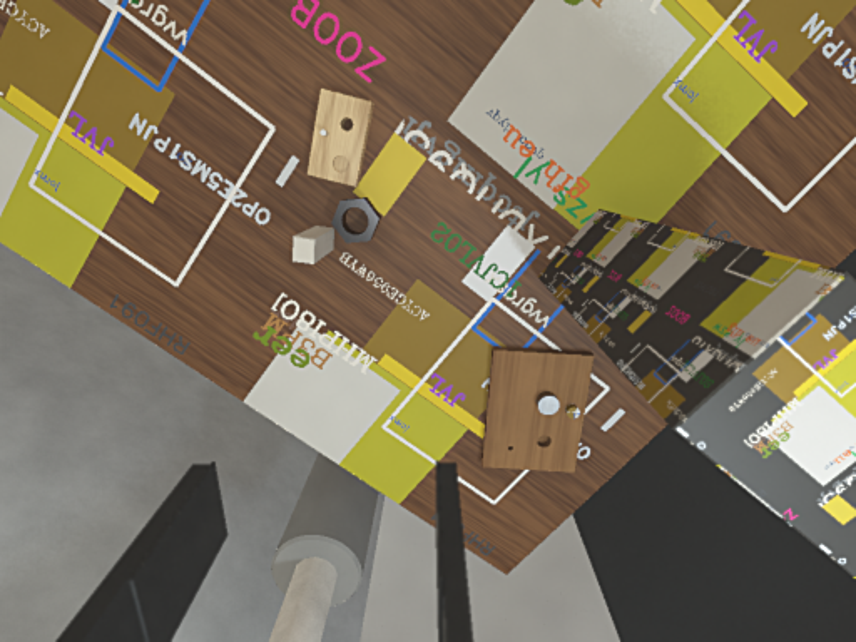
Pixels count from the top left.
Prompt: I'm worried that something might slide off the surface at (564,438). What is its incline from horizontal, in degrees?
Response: 0

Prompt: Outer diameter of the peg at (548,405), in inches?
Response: 0.7

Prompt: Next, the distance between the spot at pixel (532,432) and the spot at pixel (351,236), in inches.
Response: 9.1

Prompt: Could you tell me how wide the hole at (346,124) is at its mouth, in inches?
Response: 0.4

